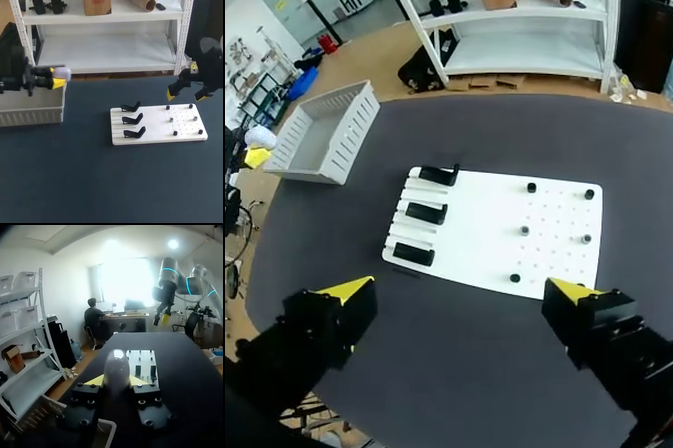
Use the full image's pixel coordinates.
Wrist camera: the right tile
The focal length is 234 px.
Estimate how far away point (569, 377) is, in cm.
20.3
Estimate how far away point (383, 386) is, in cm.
25.0
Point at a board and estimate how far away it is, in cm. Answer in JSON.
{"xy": [497, 256], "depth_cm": 28.7}
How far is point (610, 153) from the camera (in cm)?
30.0
